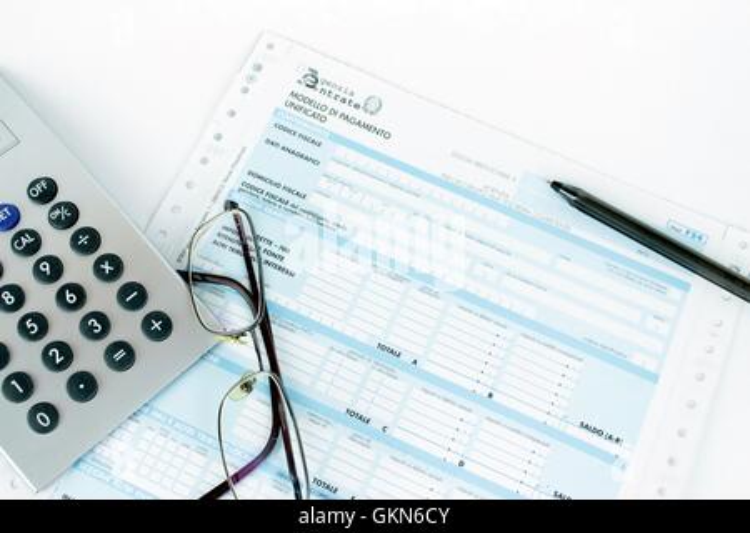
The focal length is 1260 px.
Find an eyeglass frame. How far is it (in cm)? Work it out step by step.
Position in the image: (240, 337)
Endpoints: (227, 200), (297, 497)
Size in pixels = sqrt((297 - 227)^2 + (497 - 200)^2) = 305 px
Real size ≈ 12.5 cm
Depth = focal length * real size / size in pixels = 1260 * 12.5 / 305 = 51.6 cm
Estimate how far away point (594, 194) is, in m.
0.545
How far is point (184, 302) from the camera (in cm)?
51.7
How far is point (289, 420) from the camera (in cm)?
51.4
